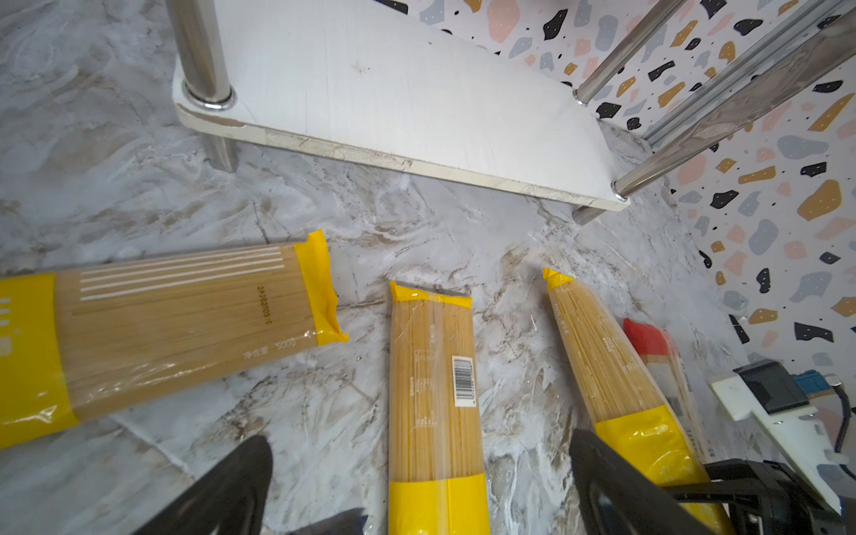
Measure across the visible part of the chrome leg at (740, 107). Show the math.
Physical size ≈ 3.1 cm
Opposite edges: (732, 95), (750, 122)
Size in the image = √((750 - 732)² + (122 - 95)²) = 32 px
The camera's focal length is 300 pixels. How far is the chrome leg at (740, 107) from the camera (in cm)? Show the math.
Distance from the camera = focal length · physical size / size in the image = 300 · 3.1 / 32 = 29.1 cm
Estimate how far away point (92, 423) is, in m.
0.174
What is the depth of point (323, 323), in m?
0.226
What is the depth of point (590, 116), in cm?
45.1
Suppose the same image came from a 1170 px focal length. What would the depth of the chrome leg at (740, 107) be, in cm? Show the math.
Distance from the camera = focal length · physical size / size in the image = 1170 · 3.1 / 32 = 113.3 cm
